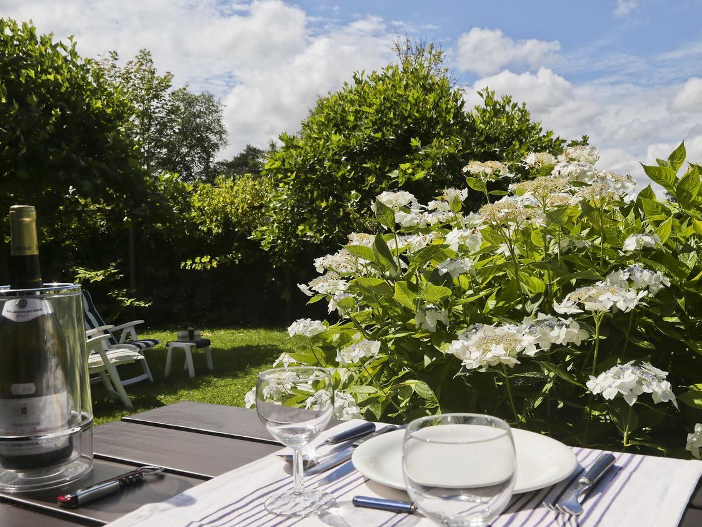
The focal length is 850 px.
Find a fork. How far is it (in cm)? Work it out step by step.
Location: (582, 488)
Edge pixels: (561, 513), (612, 454)
Apparent size = sqrt((612 - 561)**2 + (513 - 454)**2) = 78 px
Real size ~ 8.1 cm
Distance = focal length * real size / apparent size = 850 * 8.1 / 78 = 88.3 cm
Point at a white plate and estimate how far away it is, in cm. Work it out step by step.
Location: (529, 460)
Edge pixels: (352, 459), (577, 462)
Apparent size = sqrt((577 - 352)**2 + (462 - 459)**2) = 225 px
Real size ~ 25.3 cm
Distance = focal length * real size / apparent size = 850 * 25.3 / 225 = 95.6 cm
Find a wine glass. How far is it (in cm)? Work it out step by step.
Location: (297, 428)
Edge pixels: (293, 367), (300, 516)
Apparent size = sqrt((300 - 293)**2 + (516 - 367)**2) = 149 px
Real size ~ 16.0 cm
Distance = focal length * real size / apparent size = 850 * 16.0 / 149 = 91.3 cm
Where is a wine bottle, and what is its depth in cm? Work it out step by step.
Location: (29, 362)
Edge pixels: (22, 206), (34, 468)
Apparent size = sqrt((34 - 22)**2 + (468 - 206)**2) = 262 px
Real size ~ 30.1 cm
Distance = focal length * real size / apparent size = 850 * 30.1 / 262 = 97.7 cm
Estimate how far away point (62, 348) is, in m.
0.997
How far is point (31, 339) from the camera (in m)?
0.986
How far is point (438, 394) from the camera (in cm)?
141.3
